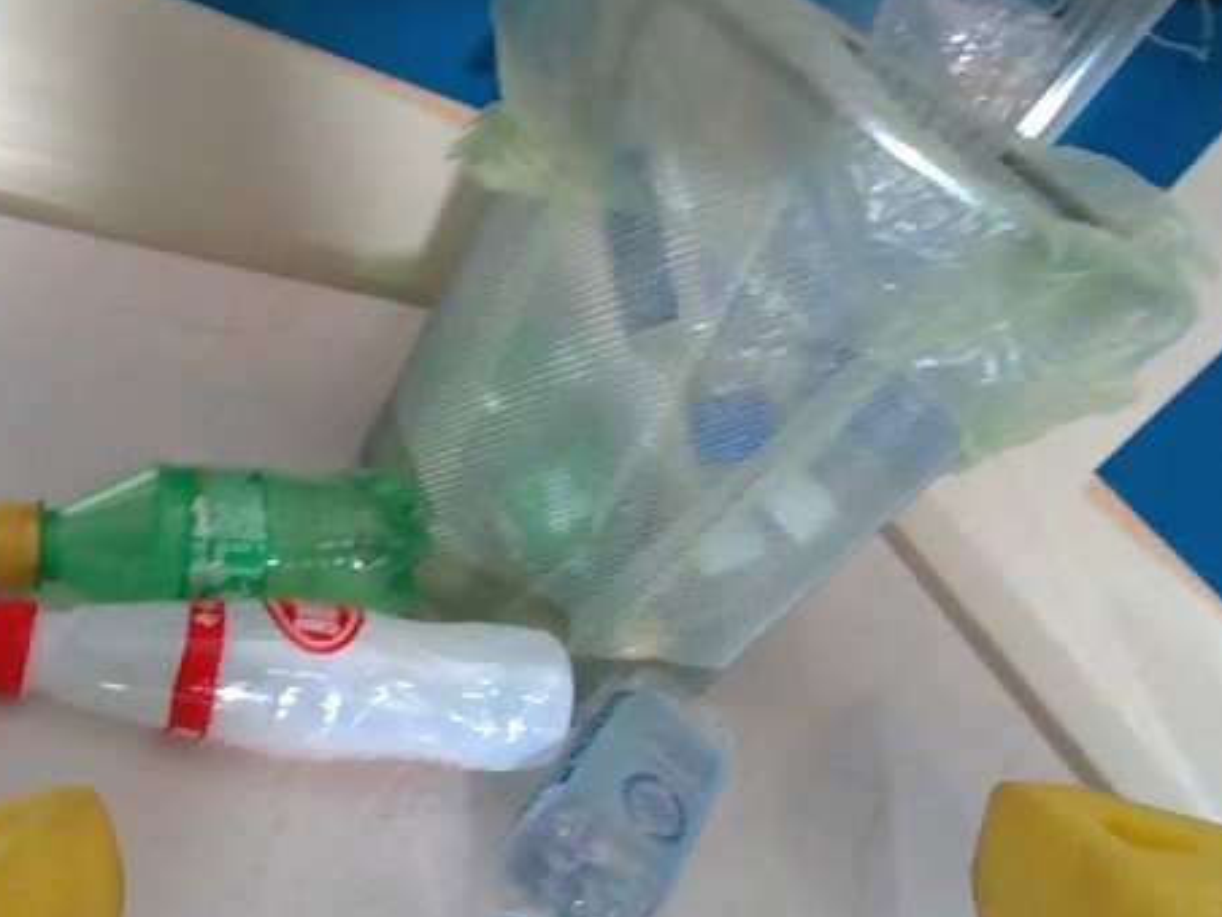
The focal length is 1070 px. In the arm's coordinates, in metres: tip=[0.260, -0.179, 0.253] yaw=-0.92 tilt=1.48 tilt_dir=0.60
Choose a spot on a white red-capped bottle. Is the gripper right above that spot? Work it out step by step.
White red-capped bottle: at (339, 691)
Spot straight below the gripper: below the picture
Gap right in the picture ≈ 0.031 m
Gap up in the picture ≈ 0.199 m
Picture right, in the arm's axes = (cos(yaw), sin(yaw)) = (cos(-0.92), sin(-0.92)) = (0.606, -0.796)
Picture up, in the arm's axes = (-sin(yaw), cos(yaw)) = (0.796, 0.606)
Move = gap right × picture right + gap up × picture up = 0.031 × (0.606, -0.796) + 0.199 × (0.796, 0.606) = (0.177, 0.096) m
Goal = tip + move = (0.260, -0.179) + (0.177, 0.096) = (0.437, -0.083) m
Distance to move = √(0.177² + 0.096²) = 0.201 m
Lined up (within 0.02 m)? 0.201 ≥ 0.02, so no
